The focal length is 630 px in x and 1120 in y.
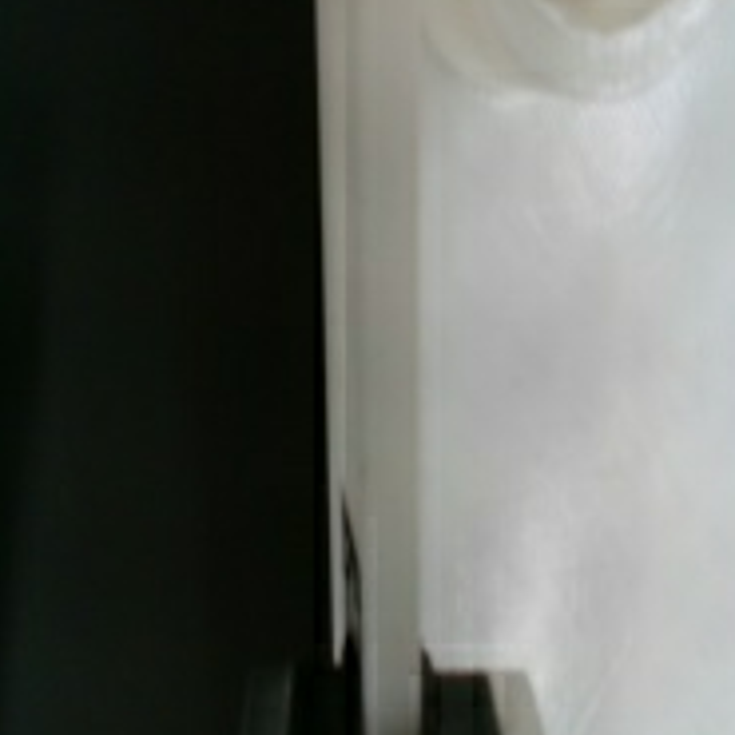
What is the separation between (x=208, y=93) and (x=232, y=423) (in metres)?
0.035

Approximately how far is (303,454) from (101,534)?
41mm

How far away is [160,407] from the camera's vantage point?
0.394 ft

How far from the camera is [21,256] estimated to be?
11.4 centimetres

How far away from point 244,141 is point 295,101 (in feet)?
0.034

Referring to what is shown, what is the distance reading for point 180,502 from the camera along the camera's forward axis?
123 millimetres

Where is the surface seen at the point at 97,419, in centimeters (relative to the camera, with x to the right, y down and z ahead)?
(-5.2, 0.6, 11.9)

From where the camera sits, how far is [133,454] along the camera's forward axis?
12.1 cm

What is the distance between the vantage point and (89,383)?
0.118 m

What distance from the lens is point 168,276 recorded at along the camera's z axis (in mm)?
117

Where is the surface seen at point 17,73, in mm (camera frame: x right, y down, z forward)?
(-62, -29, 111)

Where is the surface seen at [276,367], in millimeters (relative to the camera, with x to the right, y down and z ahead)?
(-18, 0, 121)

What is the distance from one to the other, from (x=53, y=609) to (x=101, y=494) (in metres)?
0.017

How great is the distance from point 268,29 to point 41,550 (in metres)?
0.072

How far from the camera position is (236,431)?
122 mm

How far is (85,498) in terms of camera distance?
121mm

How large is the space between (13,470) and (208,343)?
0.131ft

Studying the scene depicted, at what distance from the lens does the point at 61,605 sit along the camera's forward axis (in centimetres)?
12.3
